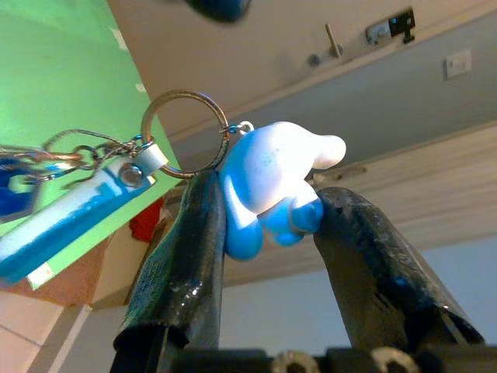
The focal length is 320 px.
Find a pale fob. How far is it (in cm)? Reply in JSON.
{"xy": [268, 196], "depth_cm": 9.3}
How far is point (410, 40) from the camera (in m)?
1.147
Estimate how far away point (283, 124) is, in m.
0.103
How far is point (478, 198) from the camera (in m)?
0.831
